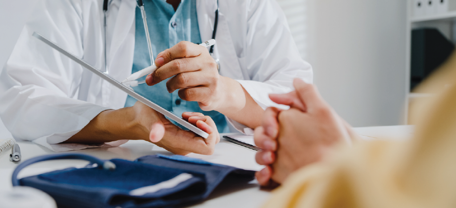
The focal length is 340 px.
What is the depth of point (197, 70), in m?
0.472
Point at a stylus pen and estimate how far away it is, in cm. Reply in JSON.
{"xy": [154, 66], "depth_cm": 45.5}
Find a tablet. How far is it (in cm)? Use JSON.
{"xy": [124, 88], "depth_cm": 35.7}
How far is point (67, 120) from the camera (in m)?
0.531
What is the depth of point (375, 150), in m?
0.200
